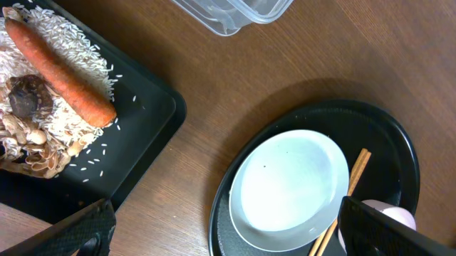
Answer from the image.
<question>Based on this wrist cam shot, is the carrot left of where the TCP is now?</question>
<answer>Yes.</answer>
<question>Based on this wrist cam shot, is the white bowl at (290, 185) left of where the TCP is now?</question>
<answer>No.</answer>
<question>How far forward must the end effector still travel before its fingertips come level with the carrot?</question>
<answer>14.2 cm.</answer>
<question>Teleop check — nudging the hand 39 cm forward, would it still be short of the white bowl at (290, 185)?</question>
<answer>No.</answer>
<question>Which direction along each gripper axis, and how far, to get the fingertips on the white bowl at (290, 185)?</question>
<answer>9.2 cm to the right, 15.6 cm down, 20.1 cm forward.</answer>
